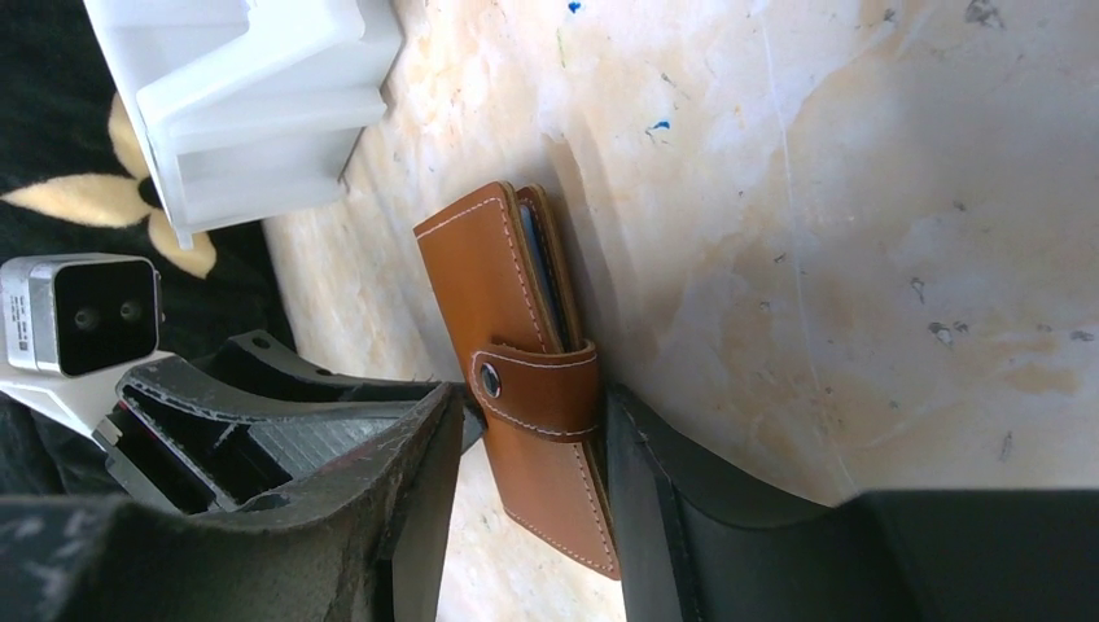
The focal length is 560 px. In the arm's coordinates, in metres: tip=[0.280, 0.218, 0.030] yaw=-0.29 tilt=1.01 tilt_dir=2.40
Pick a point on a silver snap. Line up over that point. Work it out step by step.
Silver snap: pixel (490, 379)
Where the gripper would land: (534, 391)
Offset right in the picture ≈ -0.011 m
Offset up in the picture ≈ 0.001 m
Picture right, in the arm's axes = (cos(yaw), sin(yaw)) = (cos(-0.29), sin(-0.29)) = (0.958, -0.286)
Picture up, in the arm's axes = (-sin(yaw), cos(yaw)) = (0.286, 0.958)
Move = offset right × picture right + offset up × picture up = -0.011 × (0.958, -0.286) + 0.001 × (0.286, 0.958) = (-0.010, 0.004) m
Goal = tip + move = (0.280, 0.218) + (-0.010, 0.004) = (0.270, 0.222) m
Distance to move = √((-0.010)² + 0.004²) = 0.011 m
Lined up before the move (within 0.02 m)? 0.011 < 0.02, so yes
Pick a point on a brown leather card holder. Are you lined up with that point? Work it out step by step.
Brown leather card holder: pixel (490, 242)
Where the gripper would land: (534, 391)
Offset right in the picture ≈ -0.017 m
Offset up in the picture ≈ 0.038 m
Picture right, in the arm's axes = (cos(yaw), sin(yaw)) = (cos(-0.29), sin(-0.29)) = (0.958, -0.286)
Picture up, in the arm's axes = (-sin(yaw), cos(yaw)) = (0.286, 0.958)
Move = offset right × picture right + offset up × picture up = -0.017 × (0.958, -0.286) + 0.038 × (0.286, 0.958) = (-0.005, 0.041) m
Goal = tip + move = (0.280, 0.218) + (-0.005, 0.041) = (0.275, 0.259) m
Distance to move = √((-0.005)² + 0.041²) = 0.041 m
Lined up (within 0.02 m)? 0.041 ≥ 0.02, so no
